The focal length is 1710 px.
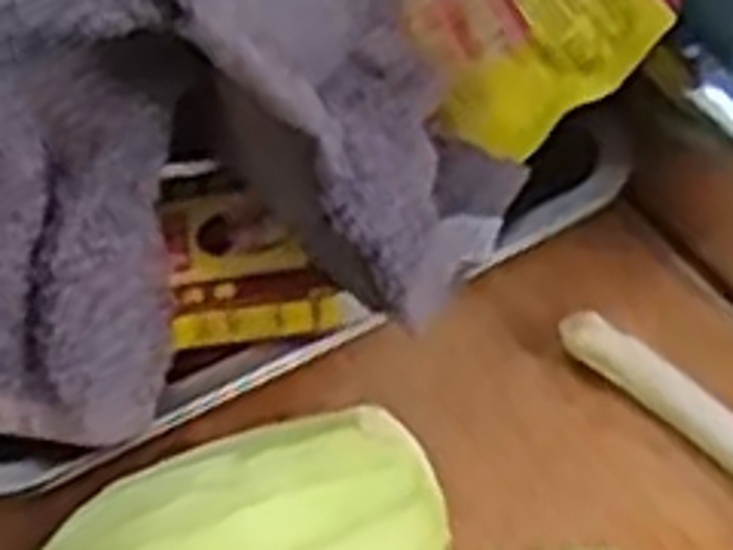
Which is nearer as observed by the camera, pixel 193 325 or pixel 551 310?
pixel 193 325

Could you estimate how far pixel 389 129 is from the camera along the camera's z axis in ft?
1.86

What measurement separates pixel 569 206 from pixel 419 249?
11.5 centimetres

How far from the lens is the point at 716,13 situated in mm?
634

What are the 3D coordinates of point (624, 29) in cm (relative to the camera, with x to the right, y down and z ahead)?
(9.6, -9.1, 63.6)

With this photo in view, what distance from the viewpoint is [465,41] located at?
2.153 ft

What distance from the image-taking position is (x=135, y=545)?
0.49 m

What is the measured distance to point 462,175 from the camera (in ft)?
2.08

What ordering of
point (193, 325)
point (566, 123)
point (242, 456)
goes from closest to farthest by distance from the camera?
point (242, 456) → point (193, 325) → point (566, 123)

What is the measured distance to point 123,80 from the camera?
545 mm

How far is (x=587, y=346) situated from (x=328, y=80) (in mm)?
151

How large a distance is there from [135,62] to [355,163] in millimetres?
75

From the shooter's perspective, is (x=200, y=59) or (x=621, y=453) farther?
(x=621, y=453)

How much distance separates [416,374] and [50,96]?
7.42 inches

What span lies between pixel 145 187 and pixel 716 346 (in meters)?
0.24

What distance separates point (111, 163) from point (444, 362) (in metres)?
0.17

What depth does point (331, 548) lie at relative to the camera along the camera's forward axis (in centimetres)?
50.4

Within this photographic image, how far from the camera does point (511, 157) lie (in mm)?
641

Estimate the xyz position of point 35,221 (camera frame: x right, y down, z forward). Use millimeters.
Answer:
(-103, -16, 546)

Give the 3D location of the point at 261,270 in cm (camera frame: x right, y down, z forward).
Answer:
(-3.6, -0.1, 59.3)

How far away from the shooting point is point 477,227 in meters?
0.61

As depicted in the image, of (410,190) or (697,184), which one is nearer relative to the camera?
(410,190)

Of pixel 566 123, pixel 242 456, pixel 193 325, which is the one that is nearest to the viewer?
pixel 242 456
